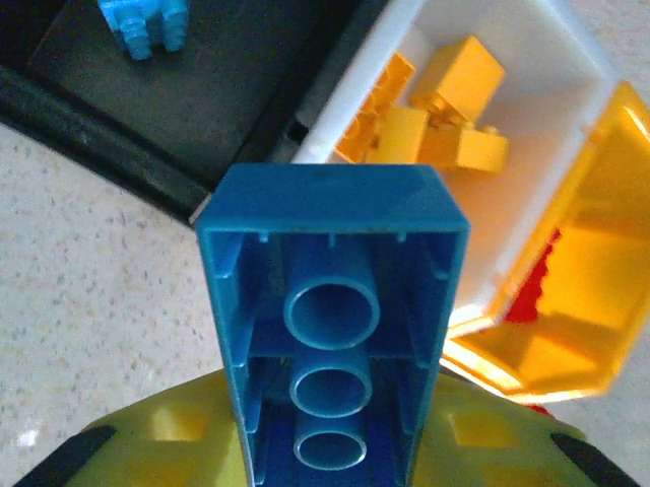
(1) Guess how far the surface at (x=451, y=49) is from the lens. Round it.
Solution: It's 0.23 m away.
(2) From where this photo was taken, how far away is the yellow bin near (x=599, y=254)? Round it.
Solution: The depth is 0.28 m.
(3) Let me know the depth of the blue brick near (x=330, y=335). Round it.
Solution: It's roughly 0.06 m from the lens.
